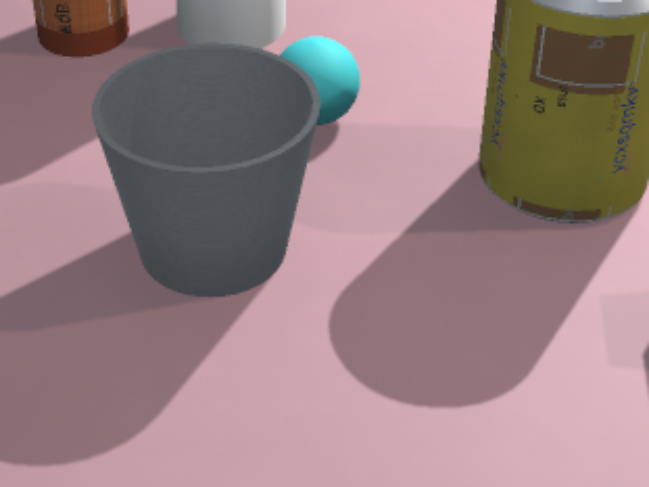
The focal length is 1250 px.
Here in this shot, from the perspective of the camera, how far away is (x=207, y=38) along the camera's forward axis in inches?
26.01

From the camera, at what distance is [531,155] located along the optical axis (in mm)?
540

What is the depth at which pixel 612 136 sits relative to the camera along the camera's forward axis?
52.8 cm

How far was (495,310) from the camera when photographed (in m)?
0.518

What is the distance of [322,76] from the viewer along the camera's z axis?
58.5cm
